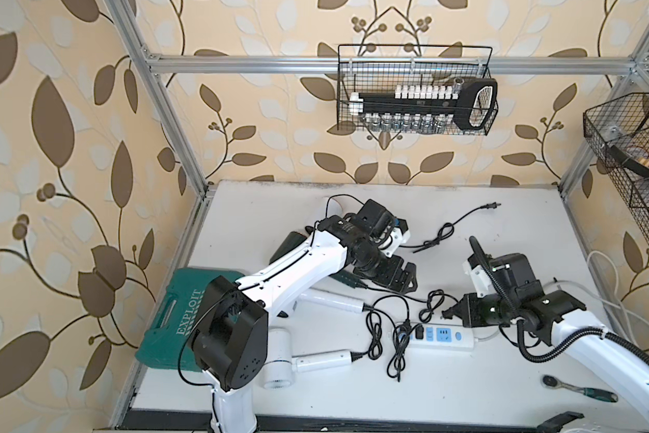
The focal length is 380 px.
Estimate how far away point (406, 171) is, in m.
1.22
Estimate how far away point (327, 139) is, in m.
1.13
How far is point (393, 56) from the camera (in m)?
0.94
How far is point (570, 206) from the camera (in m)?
1.24
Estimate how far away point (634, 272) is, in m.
0.96
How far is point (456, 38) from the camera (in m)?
0.90
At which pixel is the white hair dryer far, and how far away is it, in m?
(446, 230), 1.110 m
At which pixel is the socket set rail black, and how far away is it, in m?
(470, 102), 0.849 m
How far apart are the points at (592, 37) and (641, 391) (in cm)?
81.2
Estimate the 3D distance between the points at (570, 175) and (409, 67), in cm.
64.3
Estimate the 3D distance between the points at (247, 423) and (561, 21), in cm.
104.7
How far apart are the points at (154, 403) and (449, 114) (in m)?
0.92
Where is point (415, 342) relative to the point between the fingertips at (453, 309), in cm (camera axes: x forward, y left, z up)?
2.8, 8.1, -8.4
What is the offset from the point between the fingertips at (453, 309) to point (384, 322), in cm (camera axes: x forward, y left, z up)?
8.6, 14.9, -5.2
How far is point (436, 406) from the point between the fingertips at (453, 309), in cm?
20.6
